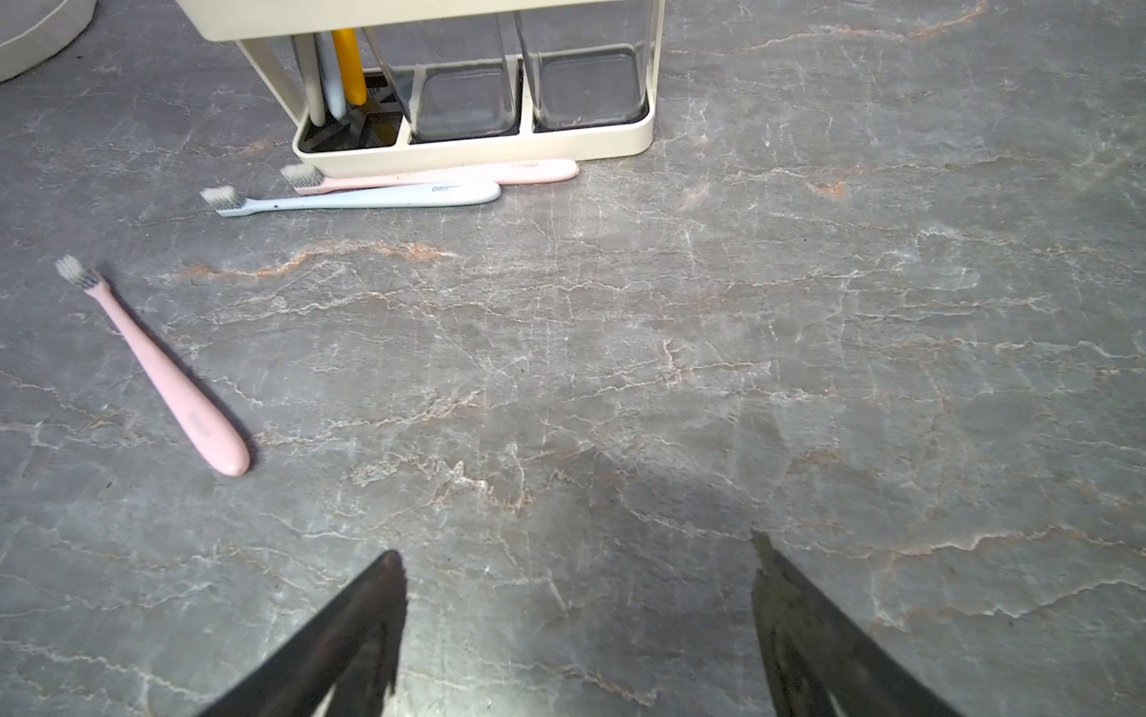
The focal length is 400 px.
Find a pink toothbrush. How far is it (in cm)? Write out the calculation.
Pixel: (304, 177)
Edge pixels: (286, 179), (576, 174)
Span in the image = sqrt((576 - 286)^2 + (179 - 174)^2) = 290 px
Physical span ≈ 18.3 cm
Depth = focal length * physical span / span in the image = 400 * 18.3 / 290 = 25.2 cm
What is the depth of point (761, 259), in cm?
21.8
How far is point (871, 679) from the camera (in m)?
0.061
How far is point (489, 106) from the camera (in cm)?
25.3
